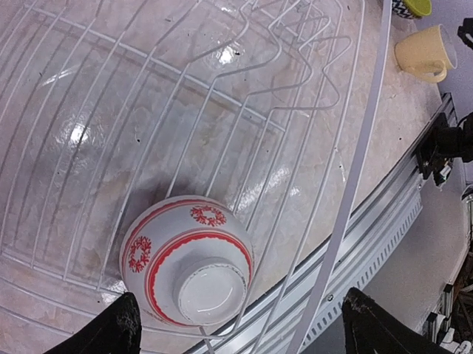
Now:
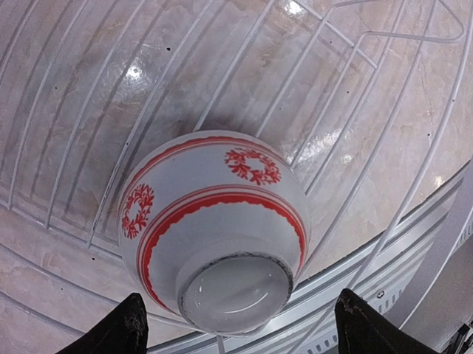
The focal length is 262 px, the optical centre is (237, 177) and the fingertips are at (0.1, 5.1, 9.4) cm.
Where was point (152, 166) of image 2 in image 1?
[144, 224]
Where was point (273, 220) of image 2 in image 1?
[225, 246]
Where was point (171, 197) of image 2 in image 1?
[162, 241]
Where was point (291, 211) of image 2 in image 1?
[236, 239]
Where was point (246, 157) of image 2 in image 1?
[203, 211]
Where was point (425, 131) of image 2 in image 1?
[336, 164]
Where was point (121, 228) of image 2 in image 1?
[129, 267]
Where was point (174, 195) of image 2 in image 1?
[164, 239]
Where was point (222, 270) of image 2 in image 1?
[200, 279]
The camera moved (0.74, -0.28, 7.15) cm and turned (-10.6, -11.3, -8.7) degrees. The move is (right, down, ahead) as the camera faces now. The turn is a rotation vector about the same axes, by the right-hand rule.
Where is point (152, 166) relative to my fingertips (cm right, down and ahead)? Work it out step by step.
Match in image 1: (144, 224)
Lens distortion: too large to triangulate
Estimated depth ≈ 11.6 cm
Right of the camera = (x - centre x) · depth / focal length = (152 - 237) · 11.6 / 262 = -3.8 cm
Down from the camera = (y - centre y) · depth / focal length = (166 - 177) · 11.6 / 262 = -0.5 cm
From the fingertips = (right, down, depth) - fingertips = (-3.8, -0.5, 11.6) - (0.1, 5.1, 9.4) = (-3.9, -5.6, 2.2) cm
Would closing now pinch that exact spot? no
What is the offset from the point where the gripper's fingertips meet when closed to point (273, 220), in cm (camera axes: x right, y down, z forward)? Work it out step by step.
Match in image 1: (225, 246)
Lens distortion: small
Without the rotation = (225, 246) rotated by (10.6, 11.3, 8.7) degrees = (270, 198)
Shift in y = 198 - 220 = -22 px
Pixels from centre = 198 - 177 = 21 px
Depth = (focal length · move down - pixels from centre · move ahead) / shift = (262 · (-0.28) - 21 · 7.15) / (-22) = (-73.36 - 150.15) / (-22) = -223.51 / (-22) = 10.2 cm
Right of the camera = (x - centre x) · depth / focal length = (273 - 237) · 10.2 / 262 = 1.4 cm
Down from the camera = (y - centre y) · depth / focal length = (220 - 177) · 10.2 / 262 = 1.7 cm
From the fingertips = (right, down, depth) - fingertips = (1.4, 1.7, 10.2) - (0.1, 5.1, 9.4) = (1.3, -3.4, 0.8) cm
Would closing now pinch that exact spot? no
